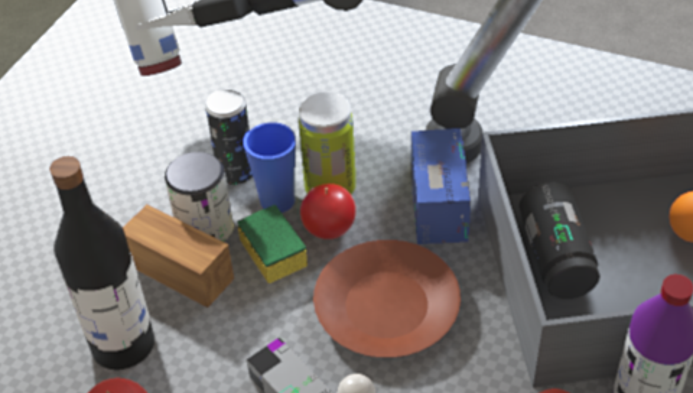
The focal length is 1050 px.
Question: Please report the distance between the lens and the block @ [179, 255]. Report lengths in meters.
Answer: 1.26

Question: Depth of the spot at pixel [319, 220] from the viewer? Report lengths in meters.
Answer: 1.31

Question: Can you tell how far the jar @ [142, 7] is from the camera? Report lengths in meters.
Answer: 1.38

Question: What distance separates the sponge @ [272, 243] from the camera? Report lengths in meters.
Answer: 1.31

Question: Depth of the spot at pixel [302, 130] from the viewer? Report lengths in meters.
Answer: 1.31

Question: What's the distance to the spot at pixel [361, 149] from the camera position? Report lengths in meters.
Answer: 1.47

